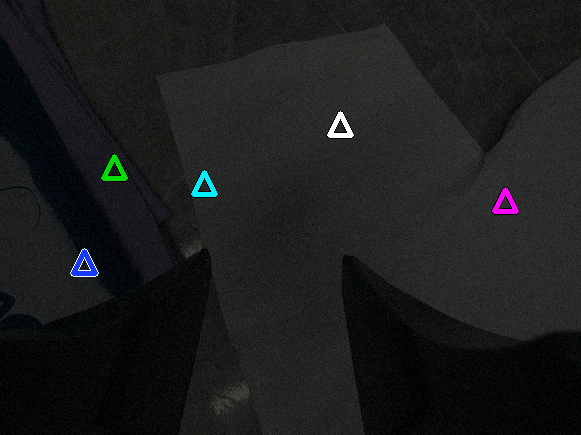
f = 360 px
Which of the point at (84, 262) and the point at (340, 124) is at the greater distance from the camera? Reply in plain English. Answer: Ranking the point at (84, 262) and the point at (340, 124) by depth, the farther comes out as the point at (340, 124).
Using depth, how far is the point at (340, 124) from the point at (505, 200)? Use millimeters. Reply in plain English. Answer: Measured in 3D, the distance from the point at (340, 124) to the point at (505, 200) is 150 mm.
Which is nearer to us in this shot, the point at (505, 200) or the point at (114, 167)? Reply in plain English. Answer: Between the point at (505, 200) and the point at (114, 167), the one that comes first in depth is the point at (114, 167).
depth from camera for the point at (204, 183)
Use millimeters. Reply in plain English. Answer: Measured from the camera, the point at (204, 183) is 260 mm away.
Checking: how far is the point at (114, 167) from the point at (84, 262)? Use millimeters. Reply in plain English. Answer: The actual distance between the point at (114, 167) and the point at (84, 262) is close to 66 mm.
